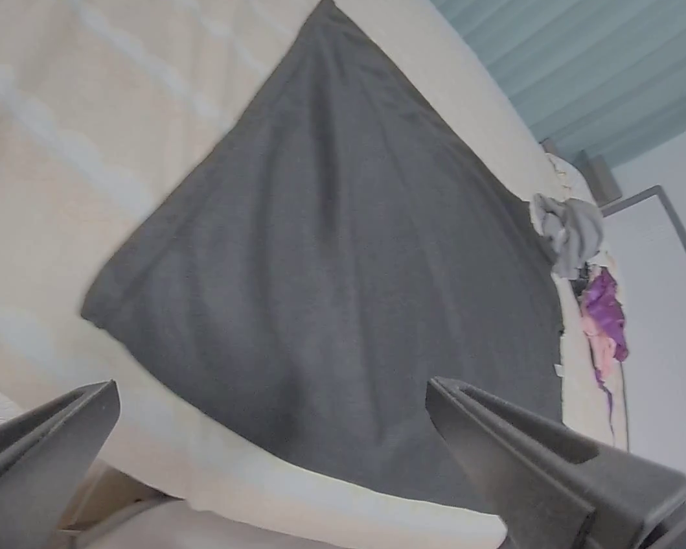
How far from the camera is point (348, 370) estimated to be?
0.19 metres

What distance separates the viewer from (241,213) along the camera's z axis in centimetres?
16.5

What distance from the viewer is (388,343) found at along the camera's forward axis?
0.720 feet

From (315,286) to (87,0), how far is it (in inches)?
8.78

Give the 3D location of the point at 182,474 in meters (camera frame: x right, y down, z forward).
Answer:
(-0.064, 0.089, 0.125)

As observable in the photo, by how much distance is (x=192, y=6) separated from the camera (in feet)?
0.59

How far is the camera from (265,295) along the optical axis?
163 millimetres

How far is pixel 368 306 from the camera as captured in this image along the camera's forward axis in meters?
0.21

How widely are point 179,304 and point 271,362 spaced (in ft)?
0.17

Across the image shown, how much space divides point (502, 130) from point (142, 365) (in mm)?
901

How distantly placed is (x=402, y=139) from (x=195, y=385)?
292 mm

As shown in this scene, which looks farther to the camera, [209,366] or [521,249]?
[521,249]

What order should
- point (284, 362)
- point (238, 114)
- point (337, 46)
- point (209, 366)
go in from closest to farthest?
point (209, 366) → point (284, 362) → point (238, 114) → point (337, 46)

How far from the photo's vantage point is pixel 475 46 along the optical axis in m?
1.35

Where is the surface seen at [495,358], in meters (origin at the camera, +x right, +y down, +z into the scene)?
(0.153, 0.086, 0.332)

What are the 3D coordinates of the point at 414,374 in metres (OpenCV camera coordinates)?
(0.049, 0.068, 0.231)

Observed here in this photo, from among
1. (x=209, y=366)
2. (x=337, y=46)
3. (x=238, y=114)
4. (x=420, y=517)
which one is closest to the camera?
(x=209, y=366)

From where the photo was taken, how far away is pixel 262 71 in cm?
21.2

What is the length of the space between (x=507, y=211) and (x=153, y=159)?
483mm

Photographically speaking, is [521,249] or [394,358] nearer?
[394,358]

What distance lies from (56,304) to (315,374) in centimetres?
12.5

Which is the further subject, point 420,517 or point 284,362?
point 420,517

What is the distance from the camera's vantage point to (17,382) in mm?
92
